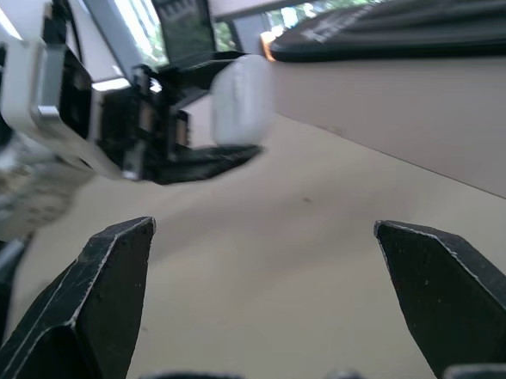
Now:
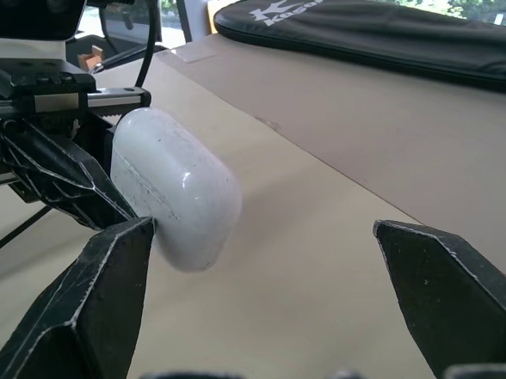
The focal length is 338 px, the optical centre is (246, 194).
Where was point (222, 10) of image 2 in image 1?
[276, 39]
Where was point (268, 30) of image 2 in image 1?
[321, 46]
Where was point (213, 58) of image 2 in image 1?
[272, 82]
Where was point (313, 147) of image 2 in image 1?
[379, 144]
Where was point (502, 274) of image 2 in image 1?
on the gripper
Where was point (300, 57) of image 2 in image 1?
[356, 64]
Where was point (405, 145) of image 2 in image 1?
[479, 126]
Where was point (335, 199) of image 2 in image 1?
[407, 189]
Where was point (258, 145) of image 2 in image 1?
[324, 151]
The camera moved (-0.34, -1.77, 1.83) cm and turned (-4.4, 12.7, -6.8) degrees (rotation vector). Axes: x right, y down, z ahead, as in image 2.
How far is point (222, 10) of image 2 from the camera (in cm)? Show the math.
In image 1: (276, 39)
Lens distortion: small
Without the rotation = (276, 39) rotated by (4.4, -12.7, 6.8) degrees = (221, 7)
Parallax in y = 7 - 10 = -3 px, too small to triangulate
Estimated depth ≈ 64.9 cm
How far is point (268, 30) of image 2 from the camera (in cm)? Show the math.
In image 1: (321, 46)
Lens distortion: small
Without the rotation = (321, 46) rotated by (4.4, -12.7, 6.8) degrees = (265, 25)
Parallax in y = 25 - 30 = -5 px, too small to triangulate
Estimated depth ≈ 53.0 cm
